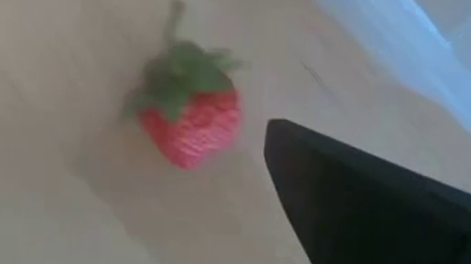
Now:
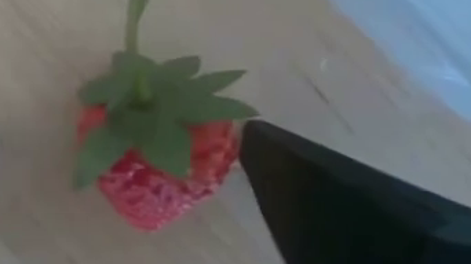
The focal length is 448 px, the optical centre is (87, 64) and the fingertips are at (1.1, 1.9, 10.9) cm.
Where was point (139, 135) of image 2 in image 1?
[176, 100]
